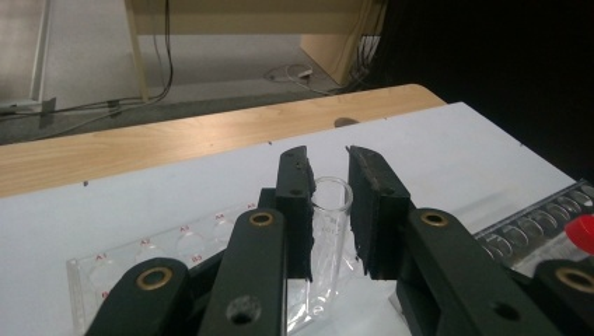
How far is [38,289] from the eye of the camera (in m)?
0.222

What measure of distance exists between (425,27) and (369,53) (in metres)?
0.630

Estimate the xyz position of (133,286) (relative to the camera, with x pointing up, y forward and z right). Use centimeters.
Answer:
(-2.2, 5.5, -3.0)

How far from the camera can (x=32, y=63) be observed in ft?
5.183

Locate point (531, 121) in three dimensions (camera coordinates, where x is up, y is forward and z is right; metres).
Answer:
(0.148, 0.947, 0.737)

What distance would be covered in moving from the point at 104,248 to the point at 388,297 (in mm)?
245

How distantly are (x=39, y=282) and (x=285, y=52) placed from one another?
220.7cm

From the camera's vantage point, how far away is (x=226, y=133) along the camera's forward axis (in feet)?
1.355

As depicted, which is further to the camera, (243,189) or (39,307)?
(243,189)

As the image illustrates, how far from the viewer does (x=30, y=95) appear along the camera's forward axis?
4.591ft

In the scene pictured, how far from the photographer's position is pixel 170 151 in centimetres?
37.0

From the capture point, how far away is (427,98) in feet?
1.954

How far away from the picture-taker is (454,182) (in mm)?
393

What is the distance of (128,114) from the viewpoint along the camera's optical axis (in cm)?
142.7

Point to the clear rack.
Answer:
[142,256]

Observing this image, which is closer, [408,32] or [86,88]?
[408,32]

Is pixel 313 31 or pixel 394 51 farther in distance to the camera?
pixel 313 31

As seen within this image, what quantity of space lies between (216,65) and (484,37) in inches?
57.36
